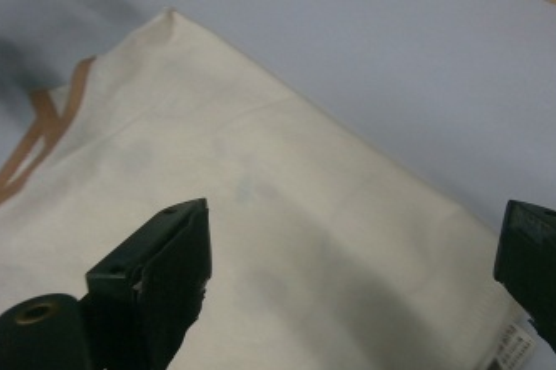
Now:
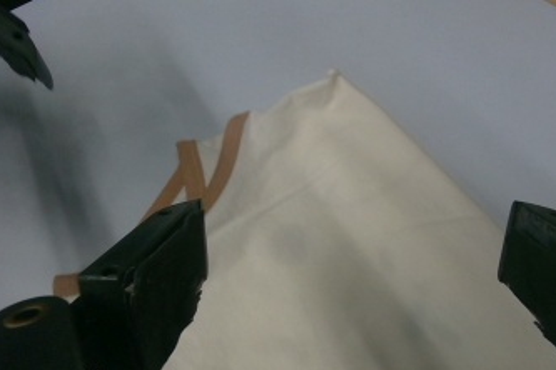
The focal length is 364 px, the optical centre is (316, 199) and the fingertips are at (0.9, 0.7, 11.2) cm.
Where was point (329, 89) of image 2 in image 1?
[167, 25]
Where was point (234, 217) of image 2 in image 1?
[85, 142]
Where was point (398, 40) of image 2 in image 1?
out of view
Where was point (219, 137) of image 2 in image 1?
[68, 80]
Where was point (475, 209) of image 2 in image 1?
[290, 92]
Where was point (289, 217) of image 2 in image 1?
[137, 134]
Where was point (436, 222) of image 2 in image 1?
[259, 109]
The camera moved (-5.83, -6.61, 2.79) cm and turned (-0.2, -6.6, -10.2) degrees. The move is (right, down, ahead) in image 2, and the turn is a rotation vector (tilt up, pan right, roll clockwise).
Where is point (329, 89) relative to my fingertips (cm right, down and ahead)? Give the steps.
In image 1: (167, 25)
Lens distortion: small
With the camera's turn undone = (167, 25) rotated by (0.2, 6.6, 10.2) degrees = (245, 10)
Disparity in x = 245 - 329 = -84 px
Pixels from centre = 245 - 316 = -71 px
Depth = (focal length * move right - pixels from centre * move ahead) / disparity = (364 * (-5.83) - (-71) * 2.79) / (-84) = (-2122.12 - (-198.09)) / (-84) = -1924.03 / (-84) = 22.9 cm
Right of the camera = (x - centre x) * depth / focal length = (329 - 316) * 22.9 / 364 = 0.8 cm
Down from the camera = (y - centre y) * depth / focal length = (89 - 199) * 22.9 / 364 = -6.9 cm
From the fingertips = (right, down, depth) - fingertips = (0.8, -6.9, 22.9) - (0.9, 0.7, 11.2) = (-0.1, -7.6, 11.7) cm
Between the fingers? no
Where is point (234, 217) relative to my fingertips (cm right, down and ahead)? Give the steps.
In image 1: (85, 142)
Lens distortion: small
With the camera's turn undone = (85, 142) rotated by (0.2, 6.6, 10.2) degrees = (152, 110)
Disparity in y = 110 - 217 = -107 px
Pixels from centre = 110 - 199 = -89 px
Depth = (focal length * move down - pixels from centre * move ahead) / disparity = (364 * (-6.61) - (-89) * 2.79) / (-107) = (-2406.04 - (-248.31)) / (-107) = -2157.73 / (-107) = 20.2 cm
Right of the camera = (x - centre x) * depth / focal length = (234 - 316) * 20.2 / 364 = -4.6 cm
Down from the camera = (y - centre y) * depth / focal length = (217 - 199) * 20.2 / 364 = 1.0 cm
From the fingertips = (right, down, depth) - fingertips = (-4.6, 1.0, 20.2) - (0.9, 0.7, 11.2) = (-5.5, 0.3, 9.0) cm
Between the fingers? no
